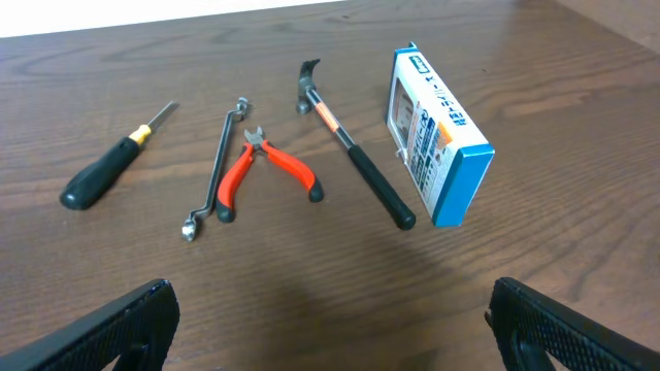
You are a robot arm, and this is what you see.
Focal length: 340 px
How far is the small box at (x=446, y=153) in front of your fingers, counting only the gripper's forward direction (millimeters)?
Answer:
134mm
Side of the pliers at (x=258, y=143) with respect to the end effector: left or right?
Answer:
left
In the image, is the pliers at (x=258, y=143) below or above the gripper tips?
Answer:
above
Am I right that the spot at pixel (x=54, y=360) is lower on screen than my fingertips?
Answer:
yes
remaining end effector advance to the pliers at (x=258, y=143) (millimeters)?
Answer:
217mm
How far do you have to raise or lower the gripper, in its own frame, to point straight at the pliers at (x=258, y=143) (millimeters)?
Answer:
down by 21mm
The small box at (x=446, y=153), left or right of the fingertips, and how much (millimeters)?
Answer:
right by 76mm
